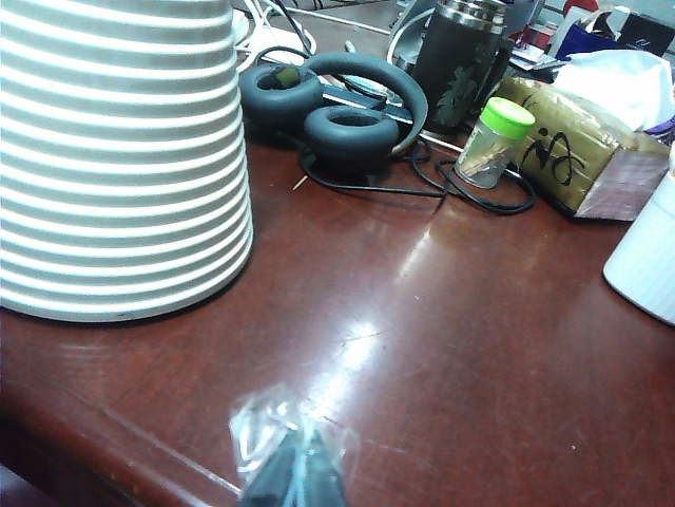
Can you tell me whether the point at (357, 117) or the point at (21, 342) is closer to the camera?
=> the point at (21, 342)
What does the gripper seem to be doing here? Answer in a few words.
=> Reaching over a cluttered desk, holding nothing clearly visible
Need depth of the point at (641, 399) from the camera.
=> 0.308 m
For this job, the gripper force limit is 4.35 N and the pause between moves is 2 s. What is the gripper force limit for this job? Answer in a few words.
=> 4.35 N
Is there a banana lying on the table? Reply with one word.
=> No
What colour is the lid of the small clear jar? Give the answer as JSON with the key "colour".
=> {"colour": "green"}
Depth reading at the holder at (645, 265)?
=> 0.383 m
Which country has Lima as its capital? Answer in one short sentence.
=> Lima is the capital of Peru.
